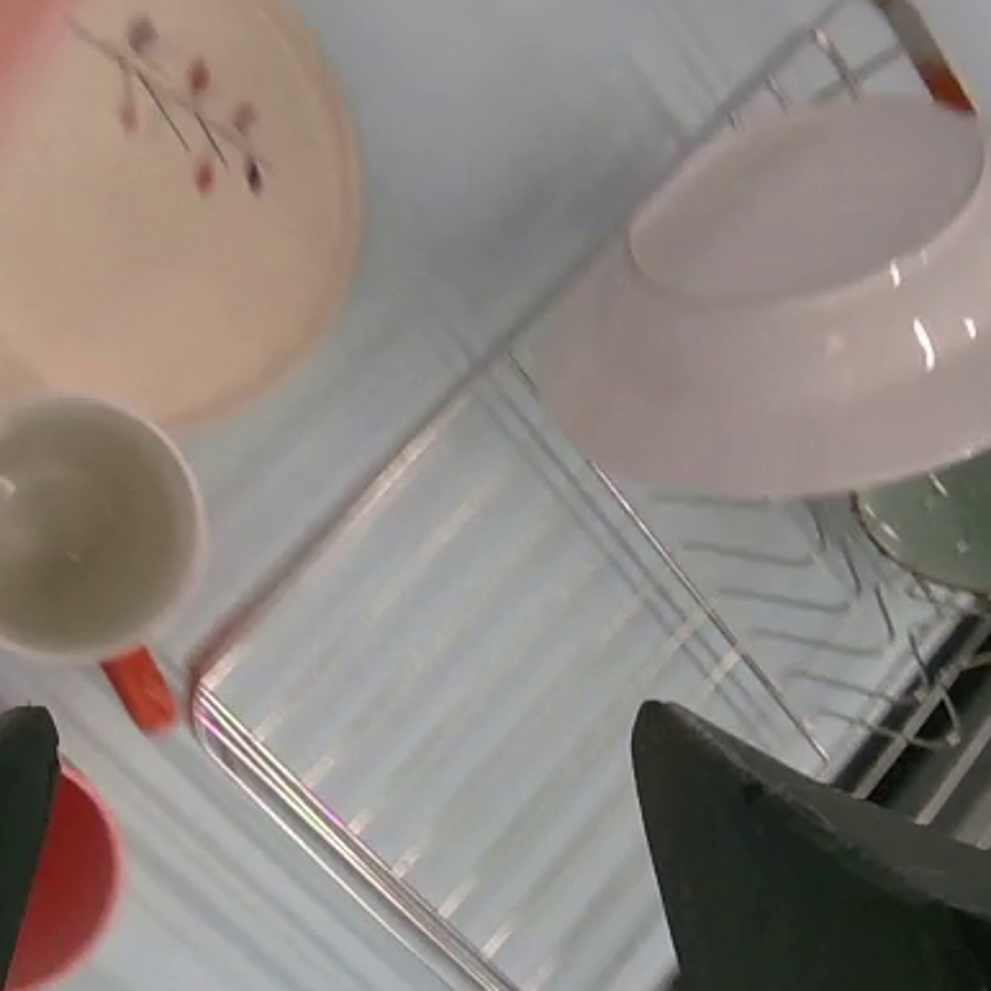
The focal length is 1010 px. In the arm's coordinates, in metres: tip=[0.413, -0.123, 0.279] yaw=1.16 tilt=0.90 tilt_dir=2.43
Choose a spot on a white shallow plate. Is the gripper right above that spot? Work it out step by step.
White shallow plate: pixel (825, 383)
Where the gripper would land: (149, 647)
Gap right in the image ≈ 0.195 m
Gap up in the image ≈ 0.081 m
Image right, in the arm's axes = (cos(yaw), sin(yaw)) = (cos(1.16), sin(1.16)) = (0.399, 0.917)
Image up, in the arm's axes = (-sin(yaw), cos(yaw)) = (-0.917, 0.399)
Move = gap right * image right + gap up * image up = 0.195 * (0.399, 0.917) + 0.081 * (-0.917, 0.399) = (0.004, 0.211) m
New position = tip + move = (0.413, -0.123) + (0.004, 0.211) = (0.417, 0.088) m
Distance to move = sqrt(0.004^2 + 0.211^2) = 0.211 m
Lined up (within 0.02 m)? 0.211 >= 0.02, so no
